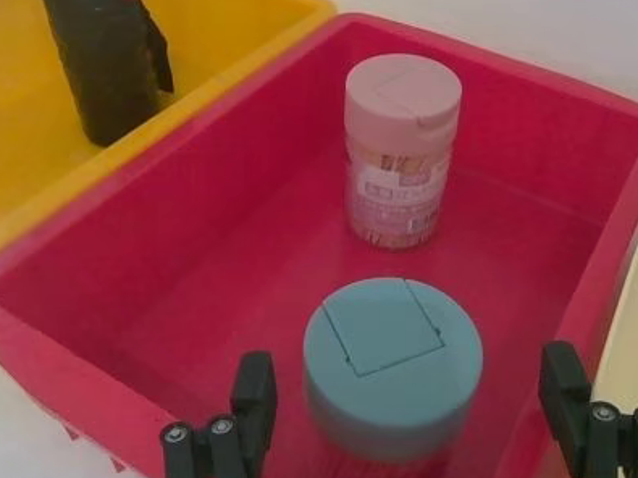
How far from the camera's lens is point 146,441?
0.173 metres

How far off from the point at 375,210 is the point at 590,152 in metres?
0.108

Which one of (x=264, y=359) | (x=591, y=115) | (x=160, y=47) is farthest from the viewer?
(x=160, y=47)

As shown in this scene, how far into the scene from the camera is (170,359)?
27.0 cm

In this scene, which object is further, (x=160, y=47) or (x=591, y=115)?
(x=160, y=47)

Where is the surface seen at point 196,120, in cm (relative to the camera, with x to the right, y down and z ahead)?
(-5.1, -5.0, 27.0)

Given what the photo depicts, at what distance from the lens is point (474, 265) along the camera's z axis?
0.300m

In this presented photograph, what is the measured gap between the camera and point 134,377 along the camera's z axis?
0.264 metres

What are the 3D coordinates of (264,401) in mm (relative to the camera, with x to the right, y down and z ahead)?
(-13, 40, 161)

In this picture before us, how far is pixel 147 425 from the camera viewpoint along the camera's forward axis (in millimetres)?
175

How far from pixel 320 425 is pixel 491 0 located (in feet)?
0.981

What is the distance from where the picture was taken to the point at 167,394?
259mm

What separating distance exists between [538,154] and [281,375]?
16.6cm

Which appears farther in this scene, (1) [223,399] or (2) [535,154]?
(2) [535,154]

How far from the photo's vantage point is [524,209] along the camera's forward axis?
322 mm

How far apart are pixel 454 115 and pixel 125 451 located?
175 mm

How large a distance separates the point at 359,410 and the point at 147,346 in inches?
5.50

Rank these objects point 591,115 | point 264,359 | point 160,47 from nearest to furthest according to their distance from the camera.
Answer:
point 264,359, point 591,115, point 160,47

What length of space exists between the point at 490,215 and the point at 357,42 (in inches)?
4.50

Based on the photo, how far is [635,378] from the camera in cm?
26.0

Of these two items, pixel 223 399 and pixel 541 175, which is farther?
pixel 541 175

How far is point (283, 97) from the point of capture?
305 mm

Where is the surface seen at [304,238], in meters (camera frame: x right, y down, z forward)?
(-0.007, 0.000, 0.313)
